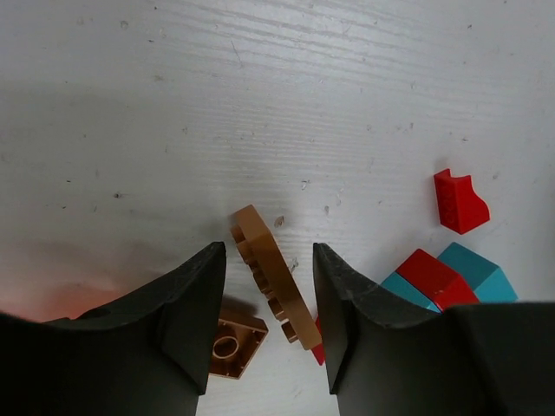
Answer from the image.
Query: What's the straight distance from the red block at pixel (440, 283) over to the brown lego at pixel (257, 246)? Use cm.
Result: Straight line: 10.2 cm.
Query: distance camera the red block at pixel (440, 283)
Use cm.
Result: I'd say 17.0 cm.
Query: Along its longest axis, how long is the brown lego at pixel (257, 246)? Use cm.
Result: 6.9 cm, roughly.
